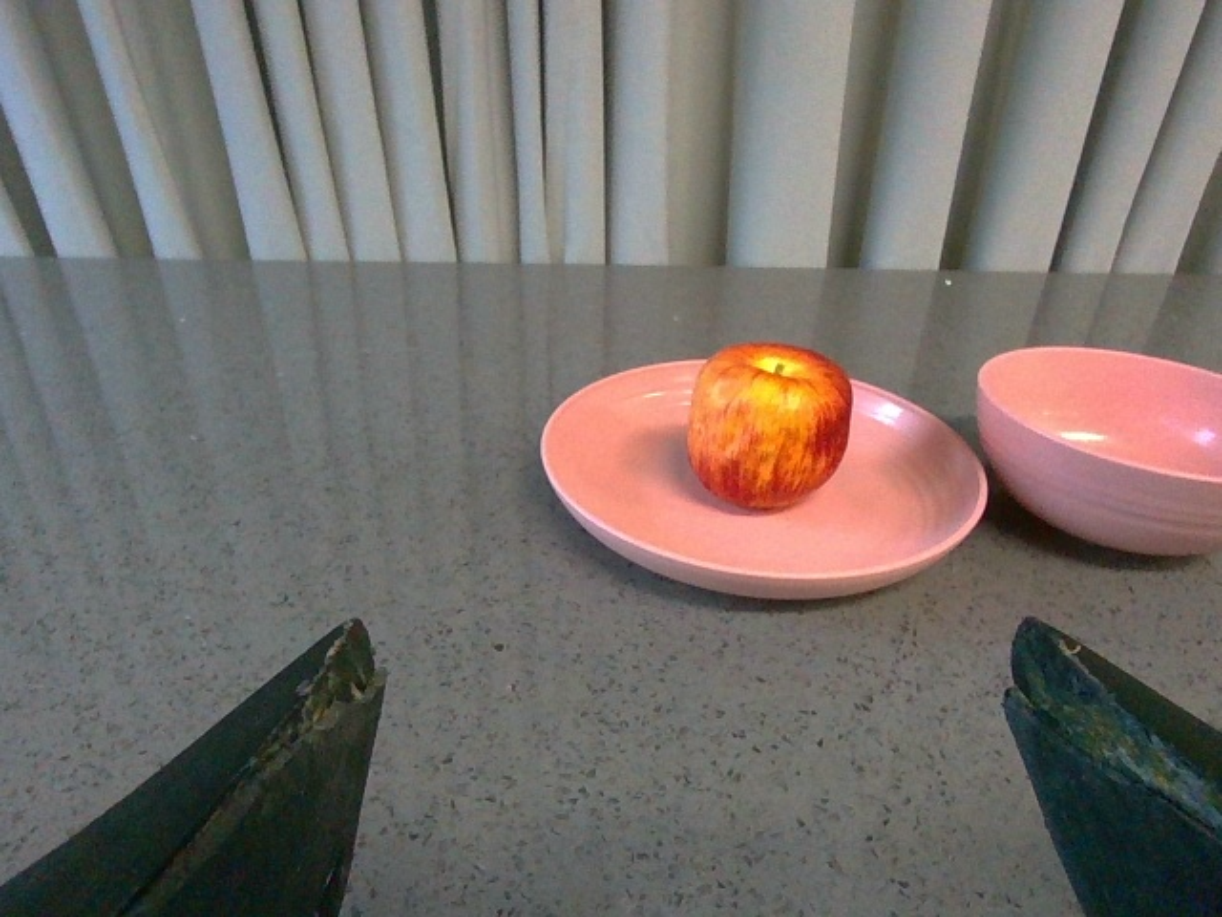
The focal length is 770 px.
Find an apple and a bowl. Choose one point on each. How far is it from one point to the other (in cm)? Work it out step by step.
Apple: pixel (770, 415), depth ≈ 29.8 cm
Bowl: pixel (1066, 463), depth ≈ 29.4 cm
Offset across the image ≈ 11.6 cm
Depth offset = 29.8 - 29.4 = 0.4 cm
Distance = √(offset across the image² + depth offset²) = √(11.6² + 0.4²) = 11.6 cm
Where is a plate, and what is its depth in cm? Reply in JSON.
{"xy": [905, 495], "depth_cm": 34.4}
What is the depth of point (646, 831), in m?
0.203
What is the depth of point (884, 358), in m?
0.524
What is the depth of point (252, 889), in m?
0.072
